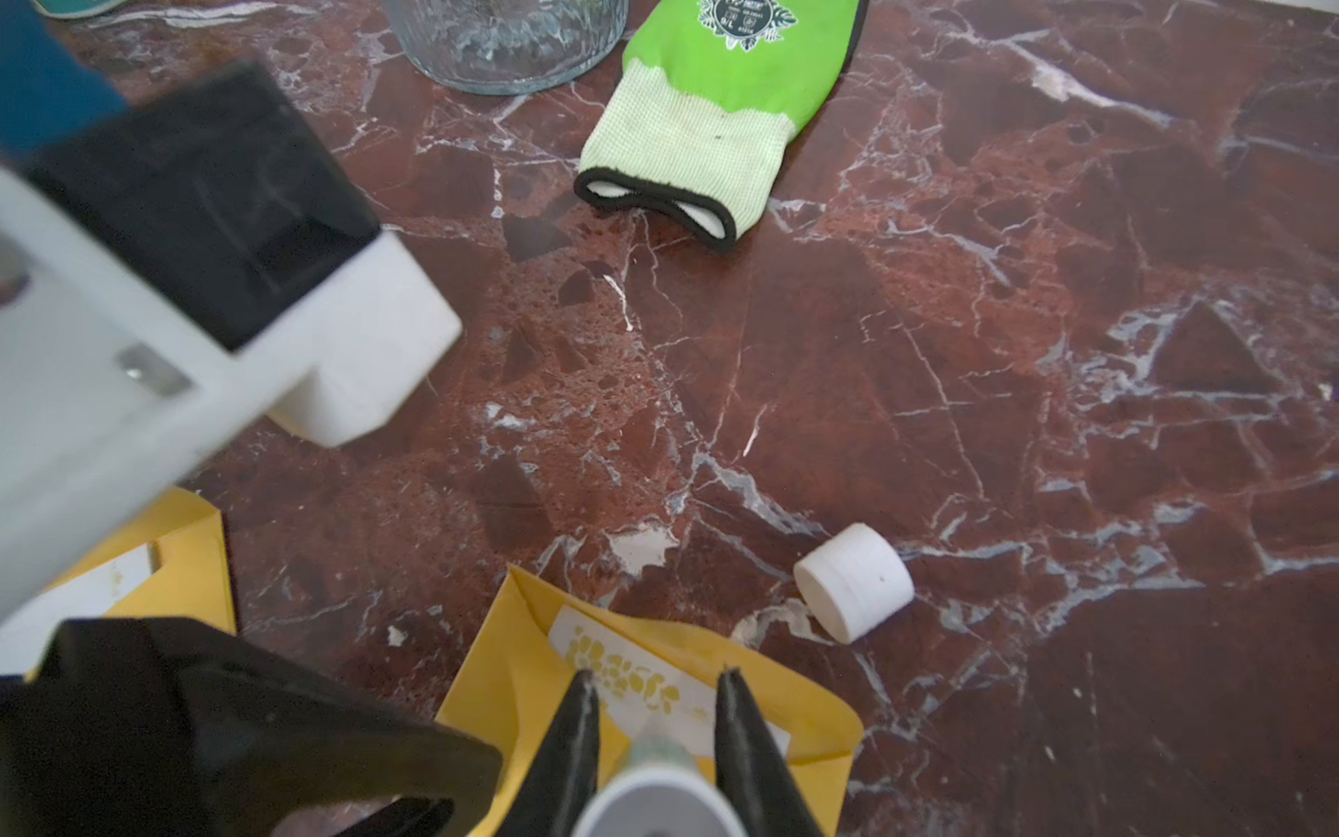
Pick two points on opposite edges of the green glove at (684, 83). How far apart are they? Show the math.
Actual size ≈ 8.1 cm
Opposite edges: (623, 58), (798, 132)
Size in pixels = √((798 − 623)² + (132 − 58)²) = 190 px
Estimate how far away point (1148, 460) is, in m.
0.162
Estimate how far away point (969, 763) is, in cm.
13.0
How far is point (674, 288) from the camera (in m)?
0.190
